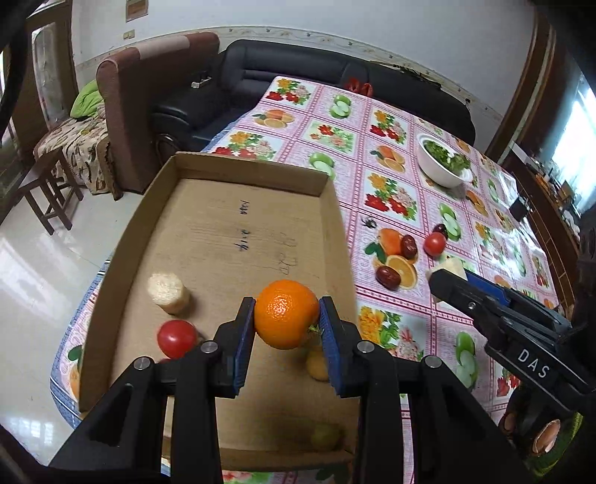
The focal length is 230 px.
Q1. Relative to the orange located at 286,306, is the cardboard tray located at 234,226 up or down in the image?
[A] up
[B] down
A1. A

Q2. The yellow-green fruit located at 315,358: which way does the red tomato located at 177,335 have to move to get there, right or left?
[A] right
[B] left
A2. A

Q3. To bring the orange located at 286,306 to the red tomato located at 177,335, is the motion to the right or to the left in the image?
[A] right
[B] left
A3. B

